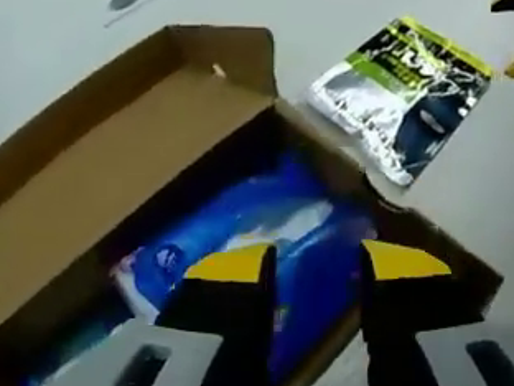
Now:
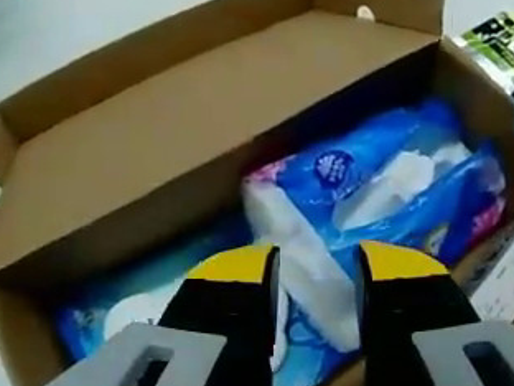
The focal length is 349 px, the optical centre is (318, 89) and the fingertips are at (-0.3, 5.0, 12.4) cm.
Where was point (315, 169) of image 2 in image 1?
[155, 263]
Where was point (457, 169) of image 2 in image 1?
[293, 248]
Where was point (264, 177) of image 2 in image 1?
[122, 269]
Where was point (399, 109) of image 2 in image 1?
[250, 179]
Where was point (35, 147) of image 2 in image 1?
out of view
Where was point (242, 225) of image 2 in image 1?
[123, 306]
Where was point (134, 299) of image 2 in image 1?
[71, 365]
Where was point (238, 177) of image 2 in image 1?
[106, 268]
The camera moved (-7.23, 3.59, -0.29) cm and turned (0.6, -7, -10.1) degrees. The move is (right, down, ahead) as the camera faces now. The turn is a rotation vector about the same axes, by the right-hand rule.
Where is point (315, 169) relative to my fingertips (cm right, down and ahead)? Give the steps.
Same point in image 1: (155, 263)
Lens distortion: too large to triangulate
Depth ≈ 15.0 cm
Right of the camera = (x - centre x) * depth / focal length = (315 - 318) * 15.0 / 349 = -0.1 cm
Down from the camera = (y - centre y) * depth / focal length = (169 - 89) * 15.0 / 349 = 3.4 cm
From the fingertips = (right, down, depth) - fingertips = (-0.1, 3.4, 15.0) - (-0.3, 5.0, 12.4) = (0.2, -1.6, 2.6) cm
Is that point where the fingertips would close? no
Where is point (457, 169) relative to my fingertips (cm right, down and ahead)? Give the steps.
Same point in image 1: (293, 248)
Lens distortion: too large to triangulate
Depth ≈ 15.4 cm
Right of the camera ≈ 6.6 cm
Down from the camera ≈ 3.8 cm
From the fingertips = (right, down, depth) - fingertips = (6.6, 3.8, 15.4) - (-0.3, 5.0, 12.4) = (6.9, -1.2, 3.0) cm
Is that point where the fingertips would close? no
